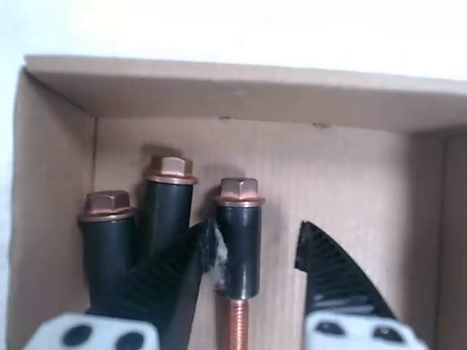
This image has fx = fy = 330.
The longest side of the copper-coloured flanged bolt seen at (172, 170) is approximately 0.6 inches.
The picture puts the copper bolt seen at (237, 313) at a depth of 4.9 inches.
